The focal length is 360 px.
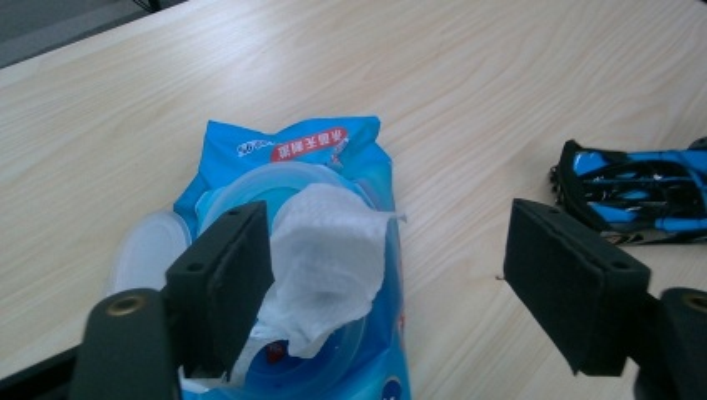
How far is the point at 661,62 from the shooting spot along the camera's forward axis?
1.127 feet

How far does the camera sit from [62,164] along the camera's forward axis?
243 mm

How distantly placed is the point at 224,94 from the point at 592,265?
0.277m

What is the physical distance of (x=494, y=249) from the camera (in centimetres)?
23.6

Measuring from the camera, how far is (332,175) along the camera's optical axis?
0.163m

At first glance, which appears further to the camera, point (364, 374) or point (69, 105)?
point (69, 105)

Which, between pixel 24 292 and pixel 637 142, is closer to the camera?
pixel 24 292

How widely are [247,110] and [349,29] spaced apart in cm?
13.1

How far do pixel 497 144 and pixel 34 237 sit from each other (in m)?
0.320

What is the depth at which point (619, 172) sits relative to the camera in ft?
0.781

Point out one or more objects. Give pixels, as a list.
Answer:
- protruding wipe [329,257]

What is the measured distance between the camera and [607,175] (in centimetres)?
23.7

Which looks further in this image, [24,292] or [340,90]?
[340,90]

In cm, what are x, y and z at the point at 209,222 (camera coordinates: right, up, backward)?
(-6.8, -1.1, -17.3)

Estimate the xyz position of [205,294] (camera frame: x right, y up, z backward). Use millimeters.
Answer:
(-26, -17, -64)

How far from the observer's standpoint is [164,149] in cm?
25.5

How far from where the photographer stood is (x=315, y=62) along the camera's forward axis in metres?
0.308

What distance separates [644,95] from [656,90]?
0.016m
